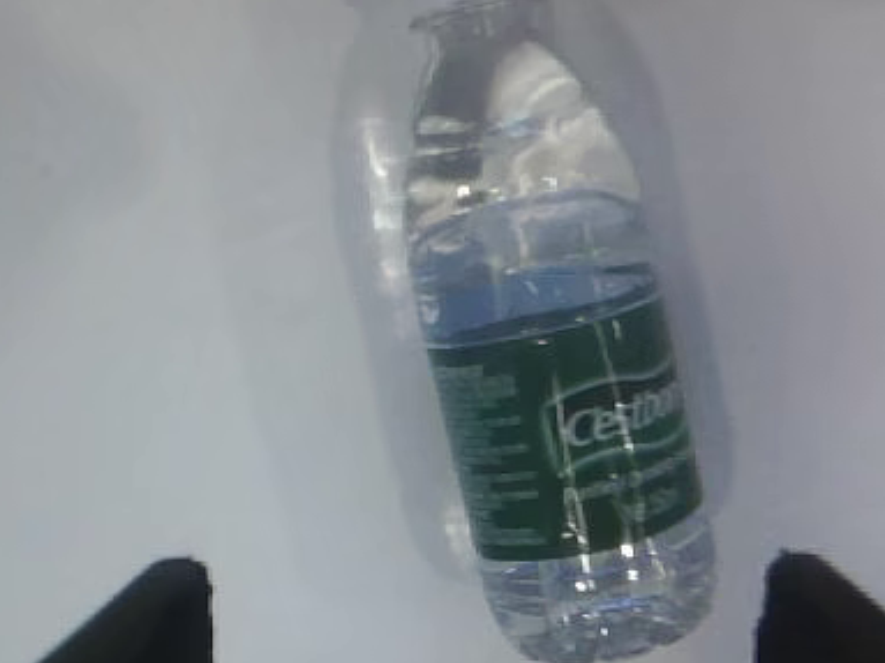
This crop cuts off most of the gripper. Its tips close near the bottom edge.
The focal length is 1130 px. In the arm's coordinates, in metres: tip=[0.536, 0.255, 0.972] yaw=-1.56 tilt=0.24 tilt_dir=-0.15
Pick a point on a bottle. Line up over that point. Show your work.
Bottle: at (544, 324)
Going straight down, the gripper lands at: (454, 393)
Error right in the picture ≈ 0.020 m
Error up in the picture ≈ 0.018 m
Picture right, in the arm's axes = (cos(yaw), sin(yaw)) = (cos(-1.56), sin(-1.56)) = (0.011, -1.000)
Picture up, in the arm's axes = (-sin(yaw), cos(yaw)) = (1.000, 0.011)
Move = error right × picture right + error up × picture up = 0.020 × (0.011, -1.000) + 0.018 × (1.000, 0.011) = (0.018, -0.020) m
Target = tip + move = (0.536, 0.255) + (0.018, -0.020) = (0.554, 0.235) m
Distance to move = √(0.018² + (-0.020)²) = 0.027 m
Lined up before moving (within 0.02 m)? 0.027 ≥ 0.02, so no
